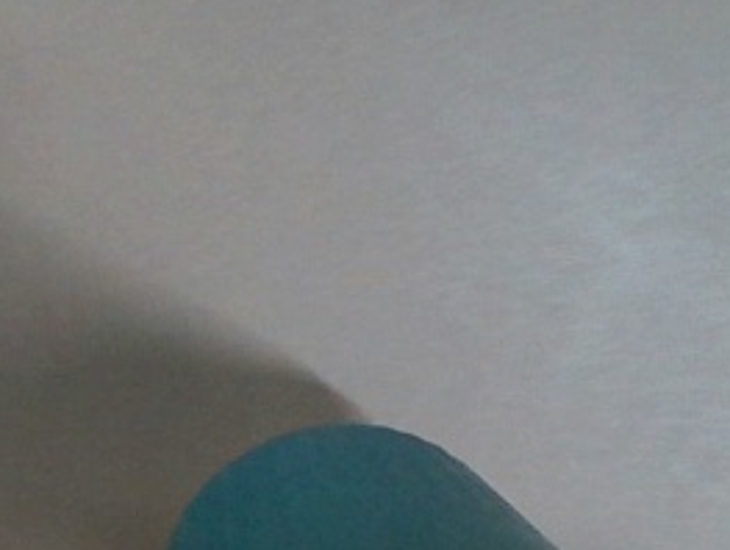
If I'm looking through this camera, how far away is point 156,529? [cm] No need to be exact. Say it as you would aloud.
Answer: twenty-five centimetres
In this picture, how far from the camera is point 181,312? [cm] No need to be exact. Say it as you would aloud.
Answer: twenty-four centimetres
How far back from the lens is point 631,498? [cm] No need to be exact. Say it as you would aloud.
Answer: twenty-six centimetres
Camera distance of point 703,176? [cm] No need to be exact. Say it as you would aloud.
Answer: twenty-six centimetres
